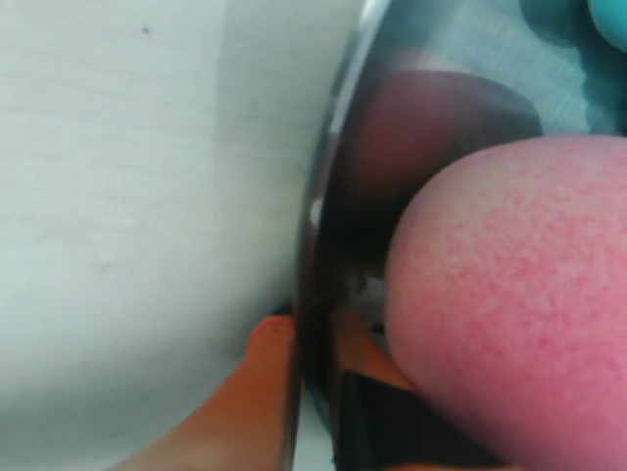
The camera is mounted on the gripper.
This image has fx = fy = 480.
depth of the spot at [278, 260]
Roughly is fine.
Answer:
It's roughly 0.12 meters from the lens.
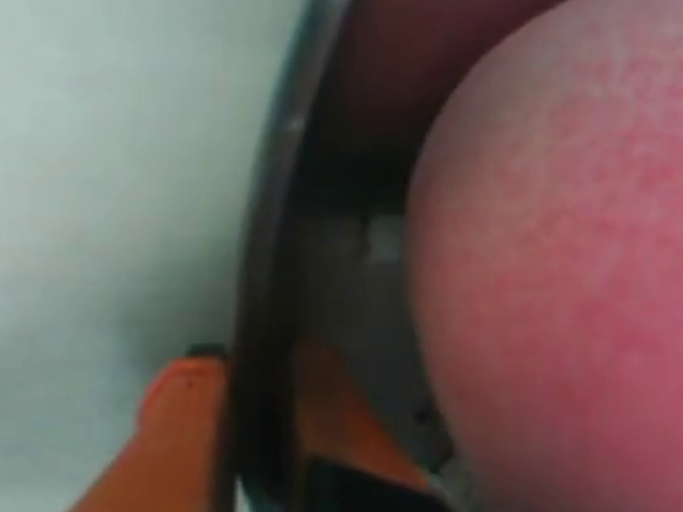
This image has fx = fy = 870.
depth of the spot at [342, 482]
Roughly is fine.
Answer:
It's roughly 0.08 meters from the lens.
